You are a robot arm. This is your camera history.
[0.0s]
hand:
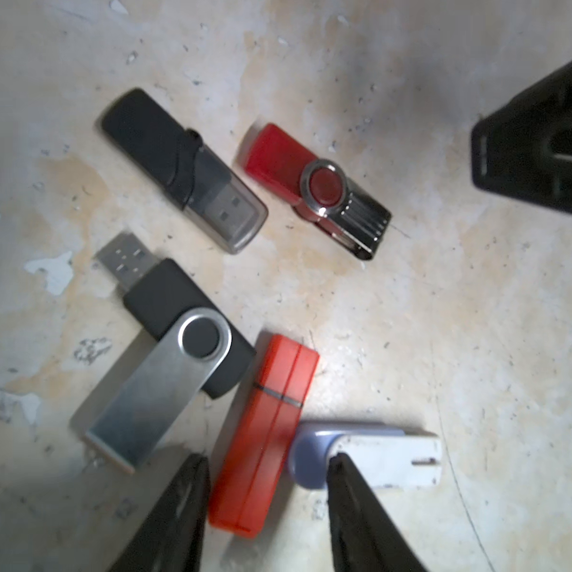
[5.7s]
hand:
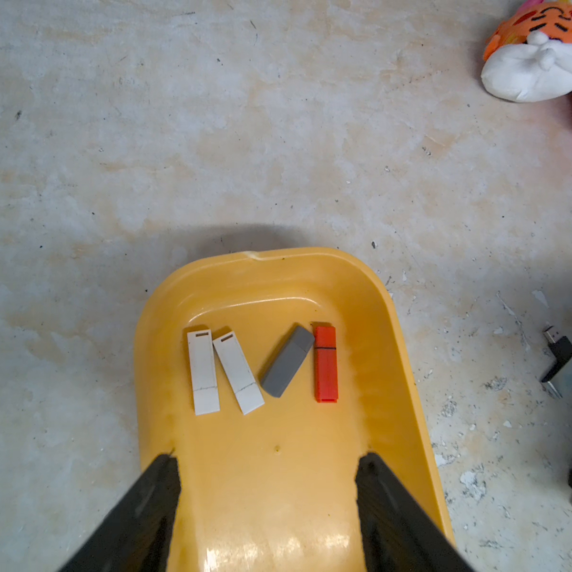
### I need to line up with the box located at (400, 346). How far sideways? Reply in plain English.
With respect to the gripper tips, the lateral displacement of the box located at (400, 346) is 3.1 inches to the right.

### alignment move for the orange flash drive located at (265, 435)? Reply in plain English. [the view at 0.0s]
For the TCP to aim directly at the orange flash drive located at (265, 435), the required in-plane correction is 0.1 inches to the left and 0.4 inches up.

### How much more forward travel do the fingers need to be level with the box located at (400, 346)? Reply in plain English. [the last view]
The fingertips would draw even with the box located at (400, 346) after a forward move of 4.1 inches.

